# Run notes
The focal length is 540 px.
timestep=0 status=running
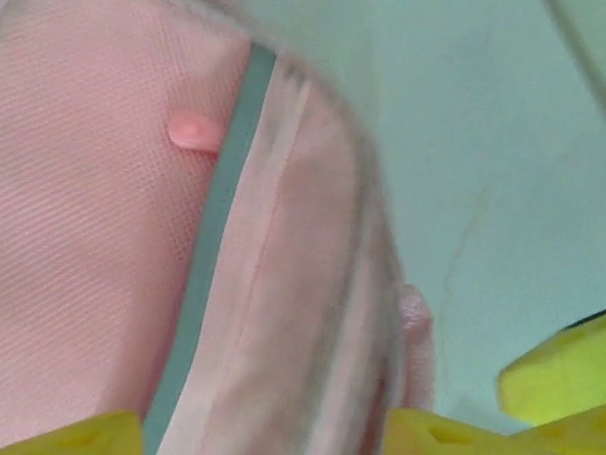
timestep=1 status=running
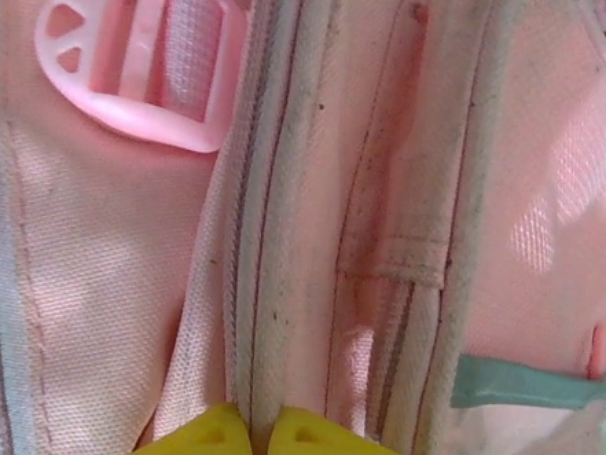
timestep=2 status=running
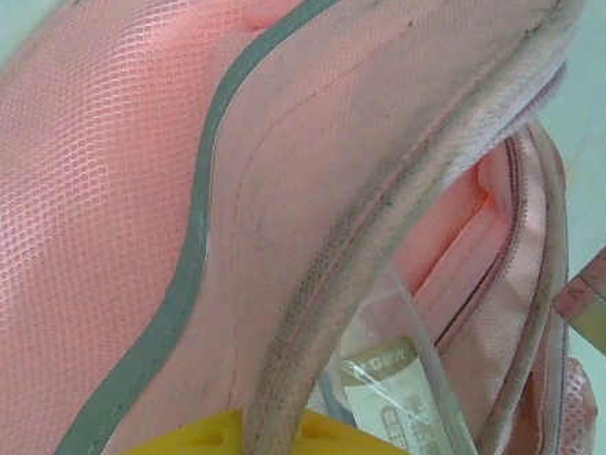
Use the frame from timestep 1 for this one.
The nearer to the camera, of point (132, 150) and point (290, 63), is point (290, 63).
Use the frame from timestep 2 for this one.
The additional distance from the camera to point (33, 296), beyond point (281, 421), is 6.7cm.
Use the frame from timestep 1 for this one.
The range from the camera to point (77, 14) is 10.9cm.
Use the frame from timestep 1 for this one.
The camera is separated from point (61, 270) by 10.9cm.
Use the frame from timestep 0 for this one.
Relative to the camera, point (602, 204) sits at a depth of 50.0cm.
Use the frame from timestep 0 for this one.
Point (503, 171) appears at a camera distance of 45.0cm.
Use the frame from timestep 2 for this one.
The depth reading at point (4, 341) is 13.9cm.
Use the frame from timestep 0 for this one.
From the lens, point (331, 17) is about 40.8cm away.
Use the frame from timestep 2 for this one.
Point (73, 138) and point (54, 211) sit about 2.1cm from each other.
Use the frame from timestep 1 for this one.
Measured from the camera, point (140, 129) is 11.7cm away.
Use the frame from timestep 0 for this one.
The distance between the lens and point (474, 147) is 44.1cm.
